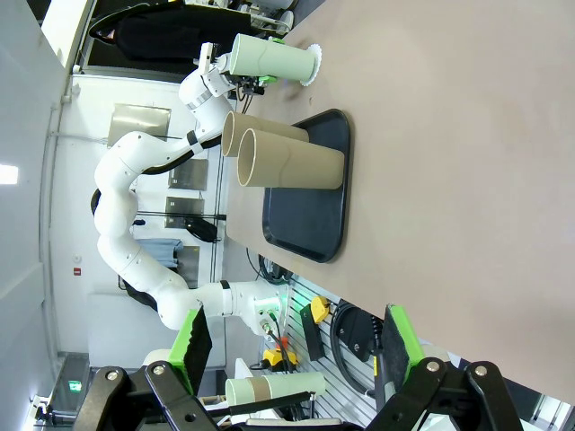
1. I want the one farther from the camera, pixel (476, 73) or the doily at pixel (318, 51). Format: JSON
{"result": "doily at pixel (318, 51)"}
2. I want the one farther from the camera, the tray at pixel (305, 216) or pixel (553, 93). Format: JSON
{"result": "tray at pixel (305, 216)"}
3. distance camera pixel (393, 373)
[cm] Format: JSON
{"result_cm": 11.1}
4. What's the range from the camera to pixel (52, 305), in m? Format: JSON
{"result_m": 3.579}
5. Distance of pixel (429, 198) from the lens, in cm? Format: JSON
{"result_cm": 35.8}
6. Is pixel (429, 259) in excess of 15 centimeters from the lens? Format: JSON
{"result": true}
